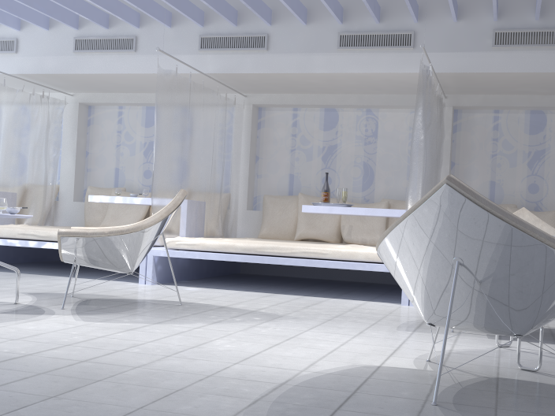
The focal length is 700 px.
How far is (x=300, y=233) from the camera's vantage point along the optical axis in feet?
24.0

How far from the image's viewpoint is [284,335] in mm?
3546

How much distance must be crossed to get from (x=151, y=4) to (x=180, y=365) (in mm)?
4794

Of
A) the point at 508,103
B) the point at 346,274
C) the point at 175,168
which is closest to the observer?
the point at 175,168

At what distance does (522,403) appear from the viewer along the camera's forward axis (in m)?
2.30

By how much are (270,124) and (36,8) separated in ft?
8.68

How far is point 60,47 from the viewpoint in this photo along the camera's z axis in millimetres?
7468

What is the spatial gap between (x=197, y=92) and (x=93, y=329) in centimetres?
364

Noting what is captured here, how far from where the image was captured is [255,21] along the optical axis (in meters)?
6.79

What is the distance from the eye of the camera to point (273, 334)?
3557 millimetres

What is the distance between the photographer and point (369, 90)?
7.21 metres

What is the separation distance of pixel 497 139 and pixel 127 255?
14.6 feet

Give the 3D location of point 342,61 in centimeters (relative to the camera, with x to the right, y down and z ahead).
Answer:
(61, -136, 650)

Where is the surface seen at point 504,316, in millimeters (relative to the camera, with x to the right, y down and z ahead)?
(794, 379, 2388)

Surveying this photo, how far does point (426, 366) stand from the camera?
113 inches

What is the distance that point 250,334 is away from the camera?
3.52 meters

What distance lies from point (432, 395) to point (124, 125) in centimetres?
682

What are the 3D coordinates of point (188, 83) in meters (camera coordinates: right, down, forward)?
(-0.82, -1.14, 6.51)

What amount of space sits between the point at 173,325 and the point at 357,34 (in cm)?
373

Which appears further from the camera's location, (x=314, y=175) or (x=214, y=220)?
(x=314, y=175)

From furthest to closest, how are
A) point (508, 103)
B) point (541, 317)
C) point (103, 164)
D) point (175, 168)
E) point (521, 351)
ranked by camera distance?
point (103, 164) > point (508, 103) > point (175, 168) > point (521, 351) > point (541, 317)

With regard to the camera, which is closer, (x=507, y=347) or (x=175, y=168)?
(x=507, y=347)

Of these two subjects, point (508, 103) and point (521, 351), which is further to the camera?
point (508, 103)
